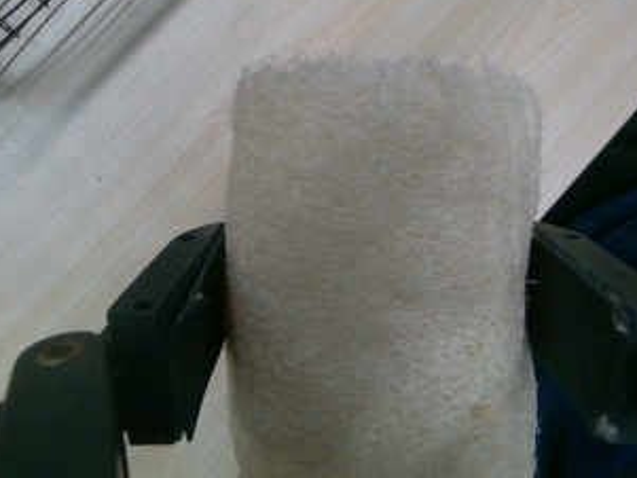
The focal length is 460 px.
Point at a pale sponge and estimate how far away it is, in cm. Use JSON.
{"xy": [384, 182], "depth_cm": 7.2}
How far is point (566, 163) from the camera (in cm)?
23.2
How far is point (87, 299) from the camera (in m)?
0.174
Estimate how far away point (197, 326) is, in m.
0.076
